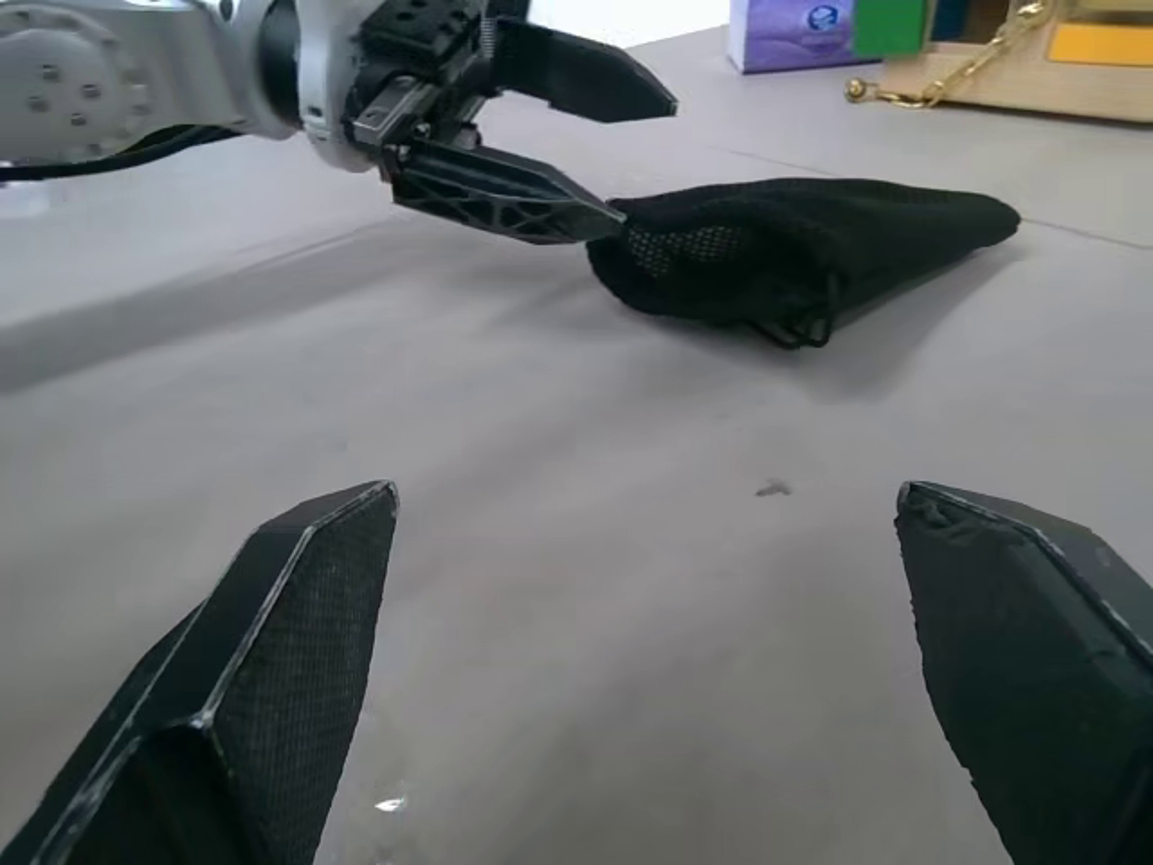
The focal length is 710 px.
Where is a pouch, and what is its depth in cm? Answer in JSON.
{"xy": [811, 244], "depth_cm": 20.4}
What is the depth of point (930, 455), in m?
0.169
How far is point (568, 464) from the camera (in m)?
0.184
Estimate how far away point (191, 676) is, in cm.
5.9
